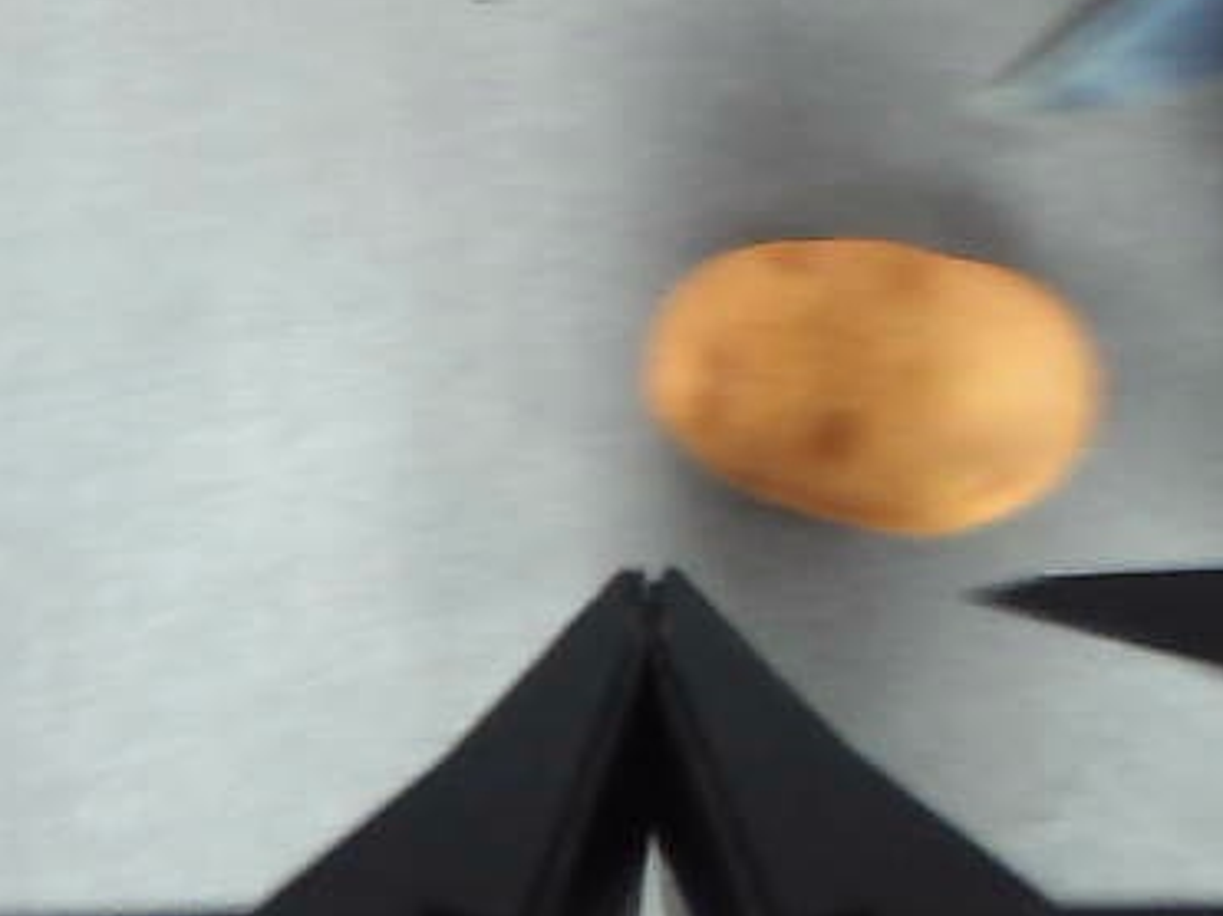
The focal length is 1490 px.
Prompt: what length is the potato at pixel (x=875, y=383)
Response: 9.7 cm

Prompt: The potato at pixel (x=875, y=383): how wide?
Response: 5.9 cm

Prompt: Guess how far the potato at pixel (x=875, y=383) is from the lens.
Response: 30.1 cm

